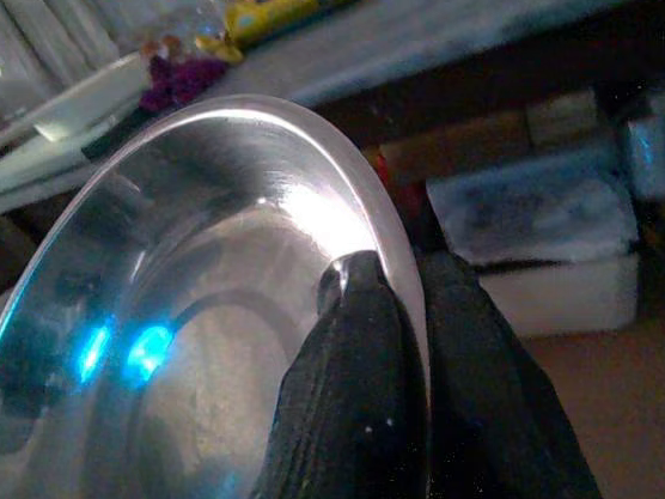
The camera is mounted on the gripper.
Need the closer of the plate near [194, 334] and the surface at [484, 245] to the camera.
the plate near [194, 334]
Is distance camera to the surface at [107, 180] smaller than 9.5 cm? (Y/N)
N
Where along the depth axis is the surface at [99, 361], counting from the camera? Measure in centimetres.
18.2 cm
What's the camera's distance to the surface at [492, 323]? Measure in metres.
0.068 m
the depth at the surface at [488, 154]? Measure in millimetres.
975 mm
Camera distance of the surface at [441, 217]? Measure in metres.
1.073 m
